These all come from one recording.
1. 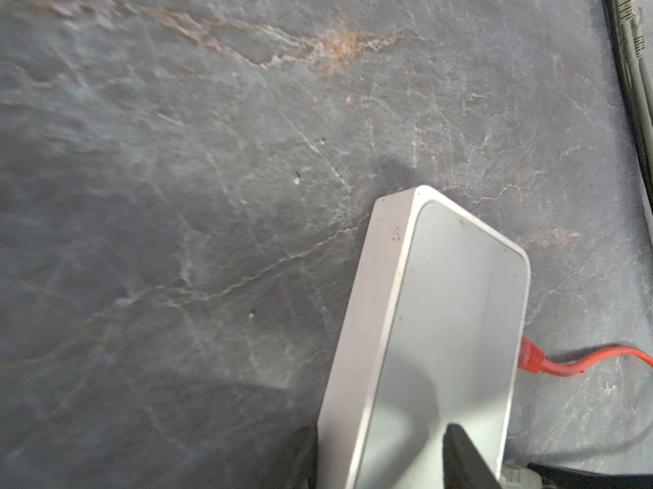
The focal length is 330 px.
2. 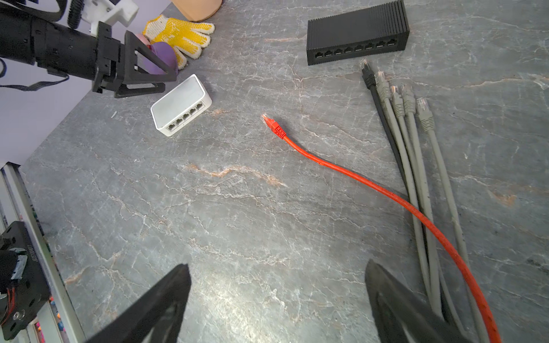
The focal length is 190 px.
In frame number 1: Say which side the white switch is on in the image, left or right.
right
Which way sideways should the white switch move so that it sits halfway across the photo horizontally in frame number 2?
right
